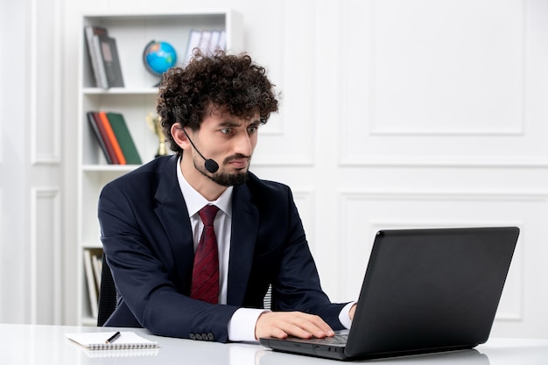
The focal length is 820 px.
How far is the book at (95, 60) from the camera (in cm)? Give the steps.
Edge pixels: (96, 26), (97, 86)
True span: about 31.4 cm
Span in pixels = sqrt((97 - 96)^2 + (86 - 26)^2) = 60 px
Distance from the camera = focal length * true span / span in pixels = 820 * 31.4 / 60 = 429.1 cm
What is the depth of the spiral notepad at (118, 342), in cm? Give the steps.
Edge pixels: (75, 343), (155, 341)
True span: about 15.6 cm
Span in pixels = sqrt((155 - 75)^2 + (343 - 341)^2) = 80 px
Distance from the camera = focal length * true span / span in pixels = 820 * 15.6 / 80 = 159.9 cm
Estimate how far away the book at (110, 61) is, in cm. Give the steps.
Edge pixels: (103, 35), (113, 87)
True span: about 28.1 cm
Span in pixels = sqrt((113 - 103)^2 + (87 - 35)^2) = 53 px
Distance from the camera = focal length * true span / span in pixels = 820 * 28.1 / 53 = 434.8 cm
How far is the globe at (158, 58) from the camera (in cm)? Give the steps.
Edge pixels: (160, 41), (160, 76)
True span: about 18.2 cm
Span in pixels = 76 - 41 = 35 px
Distance from the camera = focal length * true span / span in pixels = 820 * 18.2 / 35 = 426.4 cm
